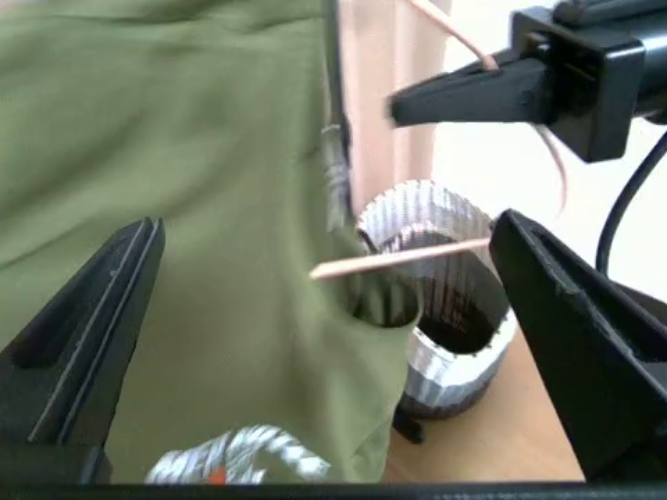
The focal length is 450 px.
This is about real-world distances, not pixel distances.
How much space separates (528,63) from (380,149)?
946mm

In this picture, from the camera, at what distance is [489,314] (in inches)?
44.13

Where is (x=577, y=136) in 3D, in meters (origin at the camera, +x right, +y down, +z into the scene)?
(0.111, -0.052, 0.215)

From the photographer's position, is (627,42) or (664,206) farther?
(664,206)

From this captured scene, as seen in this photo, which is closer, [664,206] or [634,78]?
[634,78]

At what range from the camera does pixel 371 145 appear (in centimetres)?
111.4

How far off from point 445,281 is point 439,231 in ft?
0.455

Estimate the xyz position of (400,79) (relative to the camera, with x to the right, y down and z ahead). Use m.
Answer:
(0.156, -0.404, 1.081)

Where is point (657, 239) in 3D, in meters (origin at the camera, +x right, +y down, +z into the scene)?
(0.821, -0.027, 1.211)

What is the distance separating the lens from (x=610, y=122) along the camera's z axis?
0.671ft

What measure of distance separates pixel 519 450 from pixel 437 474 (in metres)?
0.199

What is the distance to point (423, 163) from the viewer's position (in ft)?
4.339

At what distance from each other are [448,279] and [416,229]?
0.576 feet

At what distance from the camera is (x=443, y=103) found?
21.0 centimetres

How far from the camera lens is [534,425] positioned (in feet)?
3.599

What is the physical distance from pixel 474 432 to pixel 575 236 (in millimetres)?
649

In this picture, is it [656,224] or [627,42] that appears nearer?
[627,42]

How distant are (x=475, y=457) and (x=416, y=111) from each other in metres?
1.040

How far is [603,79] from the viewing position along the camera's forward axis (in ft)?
0.631

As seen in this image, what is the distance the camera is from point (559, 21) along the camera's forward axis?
0.221 meters

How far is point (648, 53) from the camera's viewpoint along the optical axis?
204 millimetres
